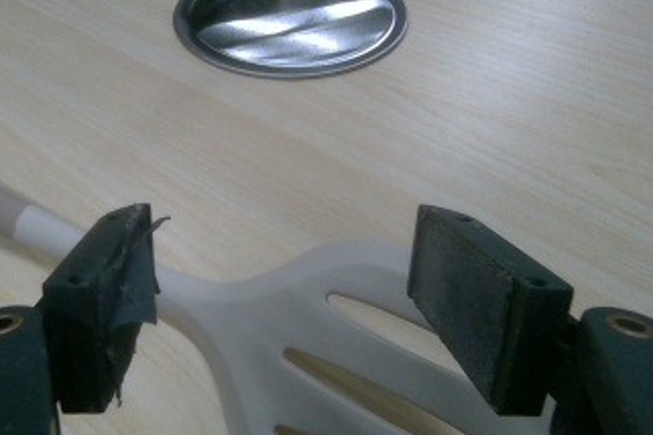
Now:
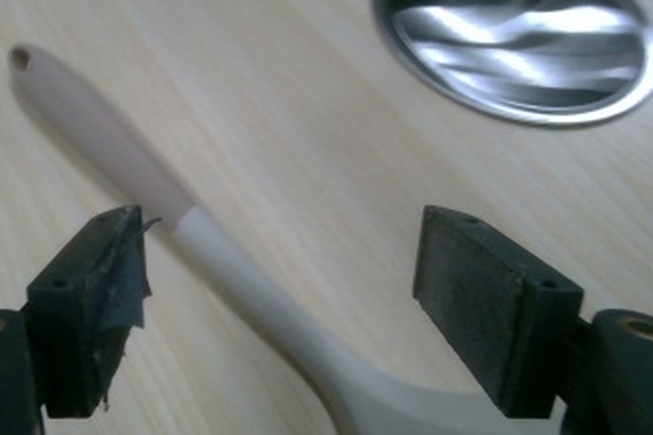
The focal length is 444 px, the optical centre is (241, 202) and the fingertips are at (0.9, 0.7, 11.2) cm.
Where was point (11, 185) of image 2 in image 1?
out of view
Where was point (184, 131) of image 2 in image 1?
[21, 160]
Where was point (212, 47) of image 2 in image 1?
[41, 94]
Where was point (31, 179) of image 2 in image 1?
out of view
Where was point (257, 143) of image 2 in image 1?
[92, 152]
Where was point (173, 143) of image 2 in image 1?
[13, 171]
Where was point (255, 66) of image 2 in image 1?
[82, 97]
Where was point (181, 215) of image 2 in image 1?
[16, 217]
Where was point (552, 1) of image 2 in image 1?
out of view
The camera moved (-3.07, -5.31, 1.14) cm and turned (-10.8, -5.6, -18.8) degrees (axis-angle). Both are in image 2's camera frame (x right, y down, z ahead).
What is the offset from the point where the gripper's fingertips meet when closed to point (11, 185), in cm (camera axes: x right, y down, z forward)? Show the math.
In image 1: out of view, so can't triangulate
Estimated depth ≈ 18.2 cm
Right of the camera = (x − centre x) × depth ÷ focal length = (11 − 241) × 18.2 ÷ 444 = -9.4 cm
Down from the camera = (y − centre y) × depth ÷ focal length = (185 − 202) × 18.2 ÷ 444 = -0.7 cm
From the fingertips = (right, down, depth) − fingertips = (-9.4, -0.7, 18.2) − (0.9, 0.7, 11.2) = (-10.3, -1.4, 7.0) cm
Between the fingers? no
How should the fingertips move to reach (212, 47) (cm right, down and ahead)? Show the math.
In image 1: (41, 94)
Lens distortion: small
Without the rotation = (41, 94) rotated by (10.8, 5.6, 18.8) degrees = (138, -49)
Parallax in y = -49 − 47 = -96 px
Pixels from centre = -49 − 202 = -251 px
Depth = (focal length × move down − pixels from centre × move ahead) ÷ parallax = (444 × (-5.31) − (-251) × 1.14) ÷ (-96) = (-2357.64 − (-286.14)) ÷ (-96) = -2071.5 ÷ (-96) = 21.6 cm
Right of the camera = (x − centre x) × depth ÷ focal length = (212 − 241) × 21.6 ÷ 444 = -1.4 cm
Down from the camera = (y − centre y) × depth ÷ focal length = (47 − 202) × 21.6 ÷ 444 = -7.5 cm
From the fingertips = (right, down, depth) − fingertips = (-1.4, -7.5, 21.6) − (0.9, 0.7, 11.2) = (-2.3, -8.2, 10.4) cm
Between the fingers? no
